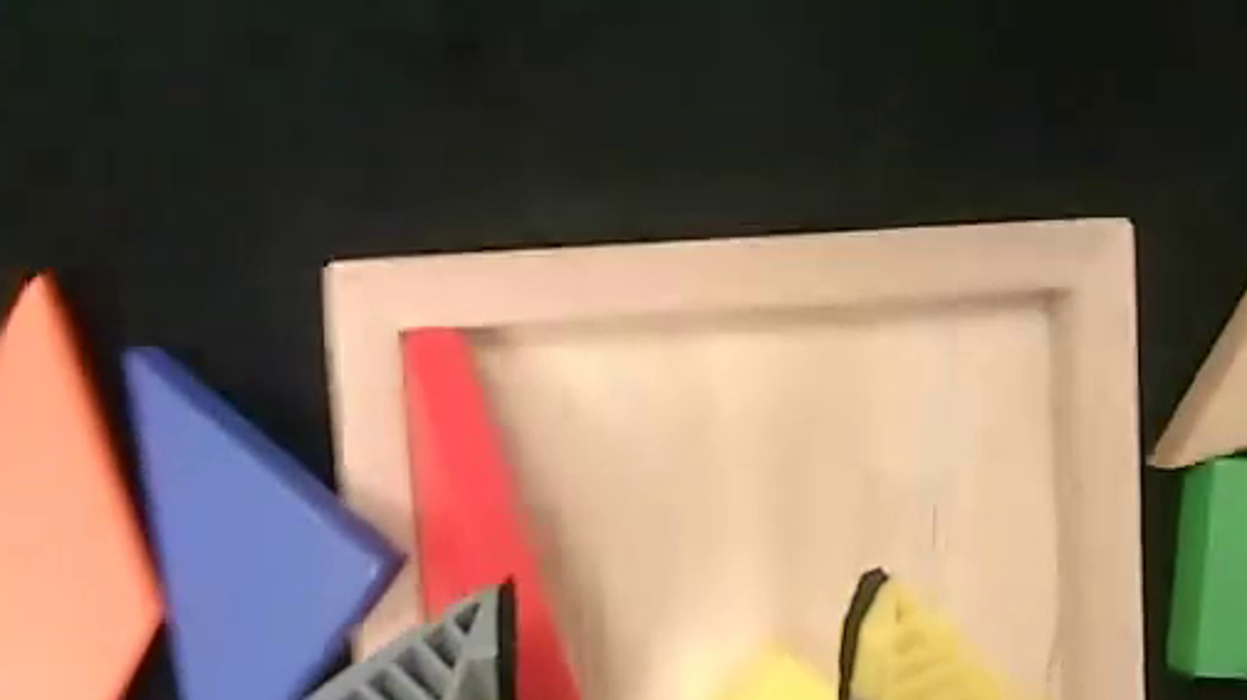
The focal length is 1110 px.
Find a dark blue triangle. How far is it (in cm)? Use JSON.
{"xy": [243, 552], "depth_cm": 15.4}
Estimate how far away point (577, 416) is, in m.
0.169
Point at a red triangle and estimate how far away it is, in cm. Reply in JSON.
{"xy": [466, 478], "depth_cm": 16.0}
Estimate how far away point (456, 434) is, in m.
0.160
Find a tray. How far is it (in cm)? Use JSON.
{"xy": [726, 270], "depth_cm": 17.0}
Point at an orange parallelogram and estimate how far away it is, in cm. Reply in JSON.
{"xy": [35, 547], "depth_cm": 15.4}
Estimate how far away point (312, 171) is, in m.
0.161
